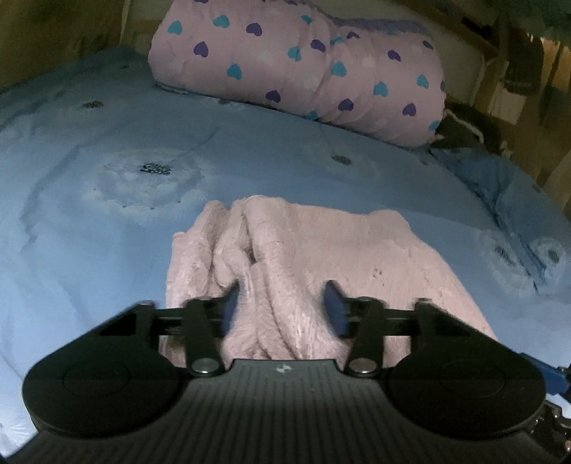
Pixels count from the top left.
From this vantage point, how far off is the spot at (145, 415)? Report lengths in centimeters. 3.9 cm
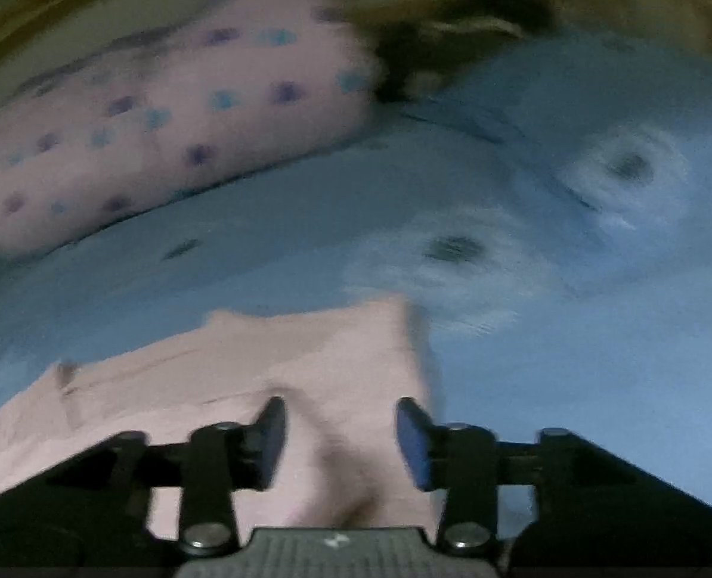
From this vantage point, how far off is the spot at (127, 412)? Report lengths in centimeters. 28.6 cm
